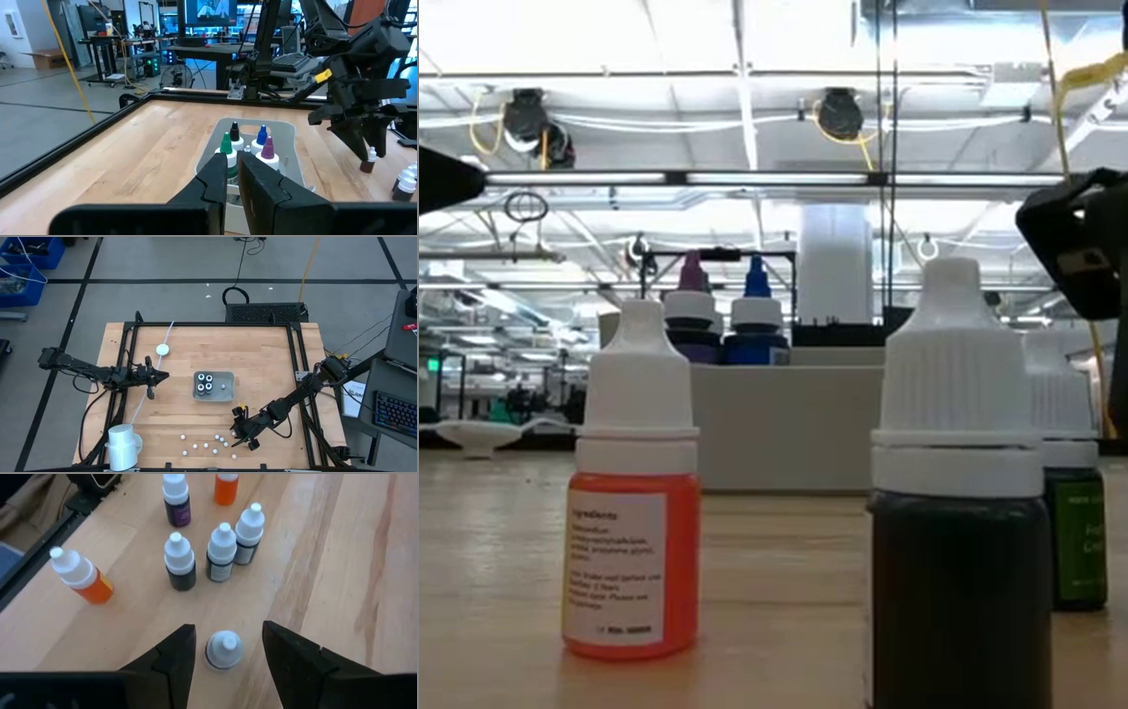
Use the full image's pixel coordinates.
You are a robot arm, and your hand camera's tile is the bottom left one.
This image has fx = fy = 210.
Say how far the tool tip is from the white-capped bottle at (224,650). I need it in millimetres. The fingertips are 17 millimeters from the white-capped bottle at (224,650).
